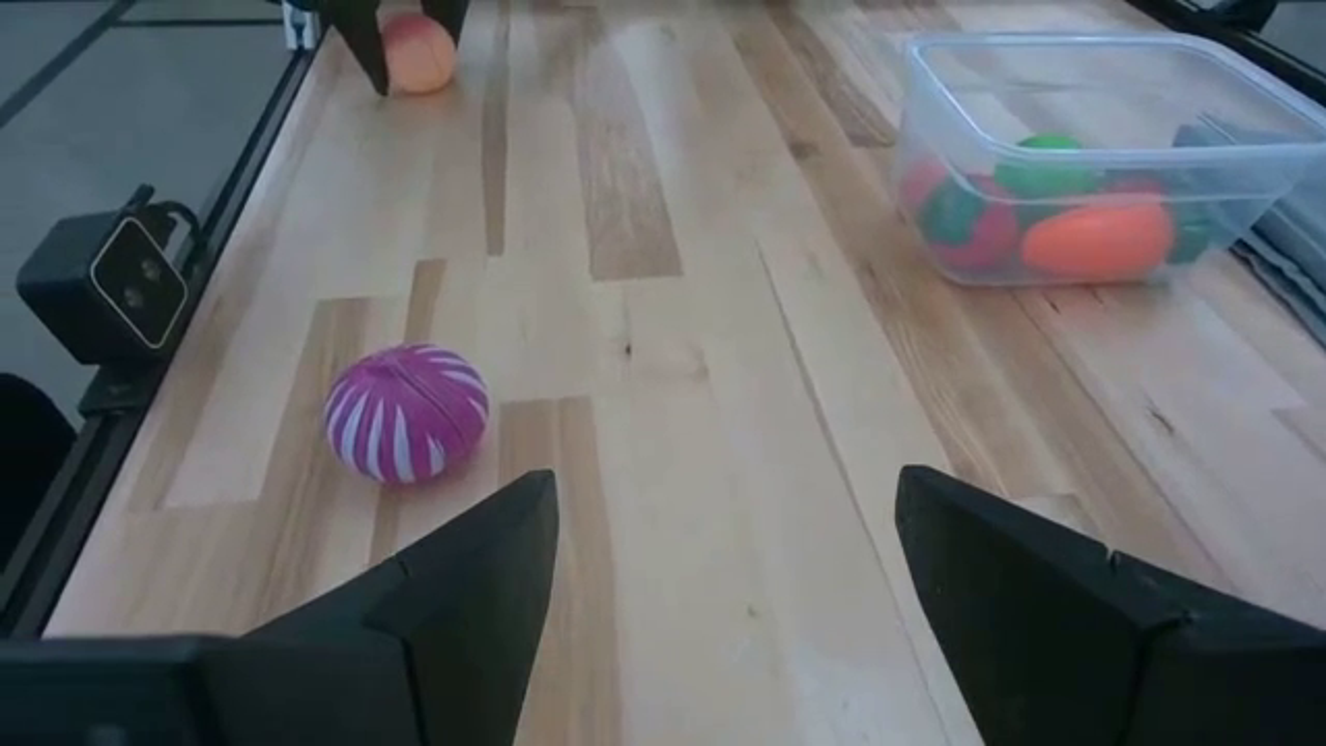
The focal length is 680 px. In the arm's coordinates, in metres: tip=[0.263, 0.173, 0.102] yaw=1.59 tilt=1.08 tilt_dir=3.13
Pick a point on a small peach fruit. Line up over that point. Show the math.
Small peach fruit: pixel (421, 50)
Where the gripper would land: (679, 711)
Error right in the image ≈ -0.164 m
Error up in the image ≈ 0.393 m
Image right, in the arm's axes = (cos(yaw), sin(yaw)) = (cos(1.59), sin(1.59)) = (-0.019, 1.000)
Image up, in the arm's axes = (-sin(yaw), cos(yaw)) = (-1.000, -0.019)
Move = error right × image right + error up × image up = -0.164 × (-0.019, 1.000) + 0.393 × (-1.000, -0.019) = (-0.390, -0.171) m
New position = tip + move = (0.263, 0.173) + (-0.390, -0.171) = (-0.127, 0.002) m
Length of the move = √((-0.390)² + (-0.171)²) = 0.426 m
Lined up already (within 0.02 m)? 0.426 ≥ 0.02, so no
